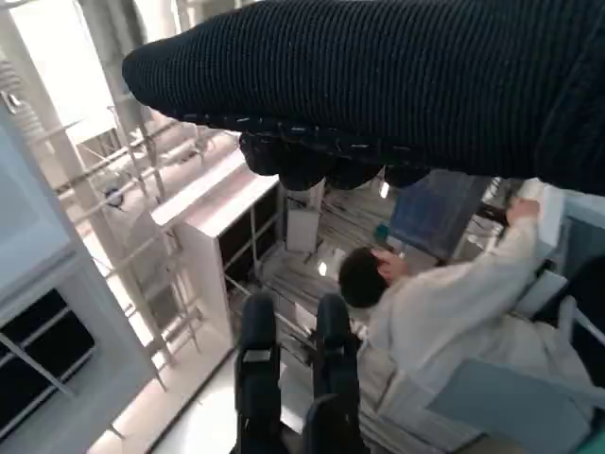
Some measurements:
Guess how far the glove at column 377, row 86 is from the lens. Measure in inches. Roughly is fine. 3 in
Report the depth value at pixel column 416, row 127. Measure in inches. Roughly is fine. 3 in
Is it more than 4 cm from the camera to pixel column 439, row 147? yes
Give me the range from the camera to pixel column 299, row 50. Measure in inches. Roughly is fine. 3 in
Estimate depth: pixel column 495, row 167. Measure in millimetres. 66 mm
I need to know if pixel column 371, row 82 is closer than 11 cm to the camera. yes
